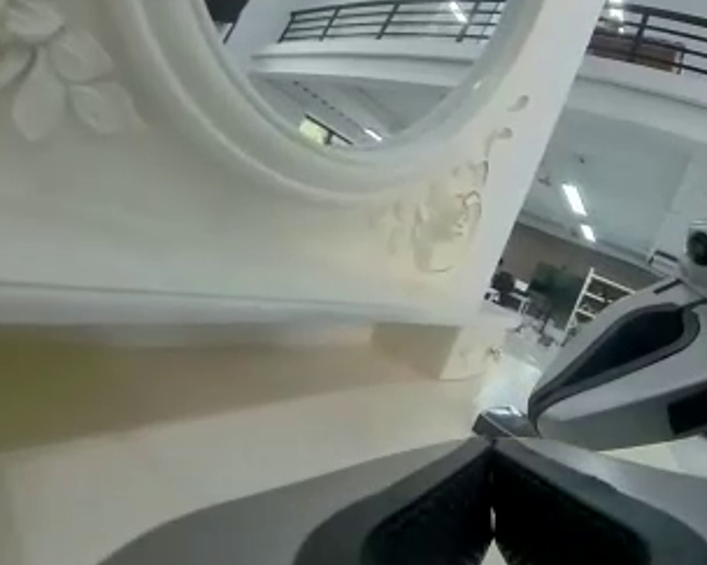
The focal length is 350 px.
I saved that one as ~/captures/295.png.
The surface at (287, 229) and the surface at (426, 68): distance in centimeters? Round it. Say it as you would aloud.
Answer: three hundred ninety-three centimetres
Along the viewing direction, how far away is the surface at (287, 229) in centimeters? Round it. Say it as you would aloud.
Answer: thirty-two centimetres
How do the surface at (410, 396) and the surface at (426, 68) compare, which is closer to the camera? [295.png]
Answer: the surface at (410, 396)
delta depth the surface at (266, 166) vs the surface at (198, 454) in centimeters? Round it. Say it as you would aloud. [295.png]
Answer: seven centimetres
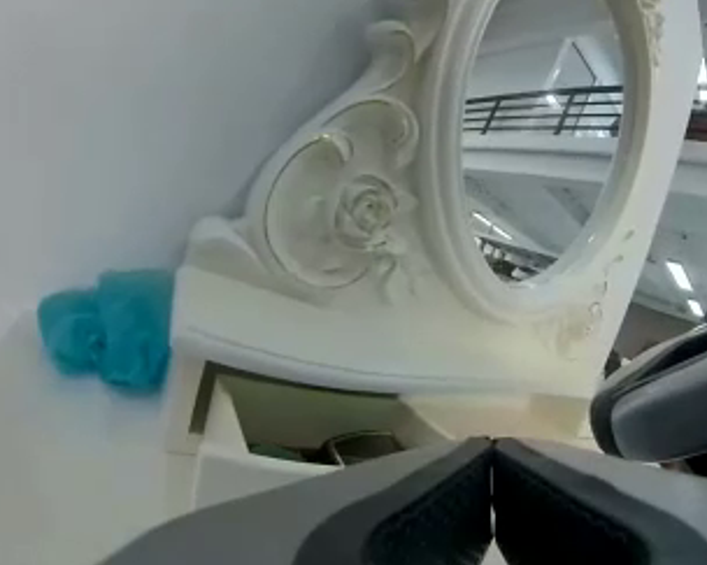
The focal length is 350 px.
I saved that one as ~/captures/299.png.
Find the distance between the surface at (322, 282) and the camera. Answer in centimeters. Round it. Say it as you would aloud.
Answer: thirty-three centimetres
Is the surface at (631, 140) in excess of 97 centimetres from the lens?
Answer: no
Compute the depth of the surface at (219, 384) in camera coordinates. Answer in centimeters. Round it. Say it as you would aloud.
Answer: twenty-one centimetres
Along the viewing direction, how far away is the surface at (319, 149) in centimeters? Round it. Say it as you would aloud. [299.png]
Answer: thirty centimetres
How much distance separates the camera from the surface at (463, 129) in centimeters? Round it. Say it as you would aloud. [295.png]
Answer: forty centimetres
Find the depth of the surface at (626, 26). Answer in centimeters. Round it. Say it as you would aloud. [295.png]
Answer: two hundred two centimetres
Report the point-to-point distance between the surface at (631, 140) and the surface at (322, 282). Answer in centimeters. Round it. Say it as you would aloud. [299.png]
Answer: sixty-five centimetres
